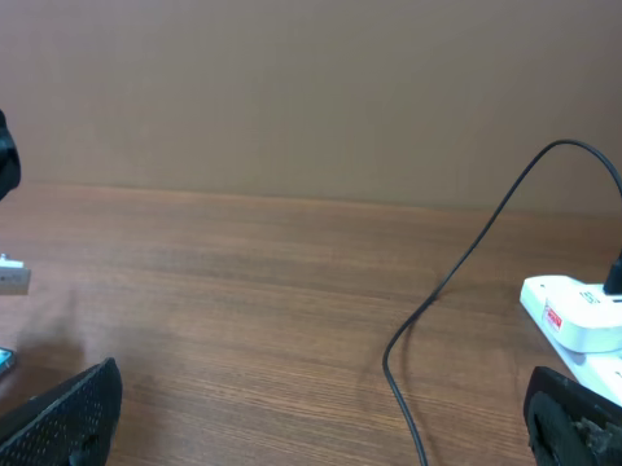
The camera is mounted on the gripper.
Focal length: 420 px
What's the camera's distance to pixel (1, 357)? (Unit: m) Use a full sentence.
The distance between the lens and pixel (1, 357) is 0.355 meters.
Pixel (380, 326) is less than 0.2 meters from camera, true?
No.
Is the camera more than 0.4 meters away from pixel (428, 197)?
Yes.
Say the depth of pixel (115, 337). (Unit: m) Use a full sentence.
Along the camera's viewing axis, pixel (115, 337) is 0.382 meters out.
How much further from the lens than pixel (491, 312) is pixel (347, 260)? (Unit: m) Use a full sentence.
The depth gap between pixel (491, 312) and the farther pixel (347, 260) is 0.095 meters.
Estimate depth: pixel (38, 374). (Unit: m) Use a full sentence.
Pixel (38, 374) appears at a camera distance of 0.345 meters.
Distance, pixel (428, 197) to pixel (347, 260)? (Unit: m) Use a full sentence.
A straight line from pixel (428, 197) to pixel (347, 260) would be 0.198 meters long.
